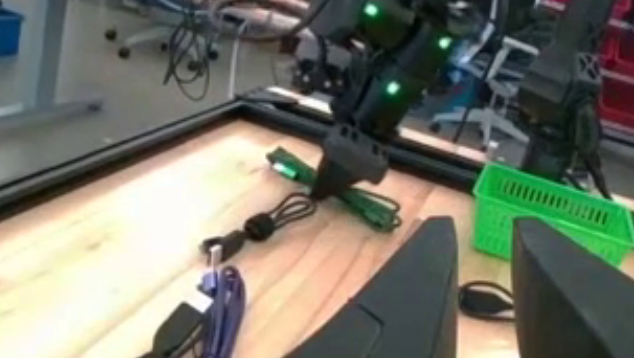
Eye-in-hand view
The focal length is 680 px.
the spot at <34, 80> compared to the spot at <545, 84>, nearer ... The spot at <545, 84>
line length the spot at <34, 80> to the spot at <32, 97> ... 0.2 feet
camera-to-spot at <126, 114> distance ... 10.6 feet
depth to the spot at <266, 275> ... 1.7 feet
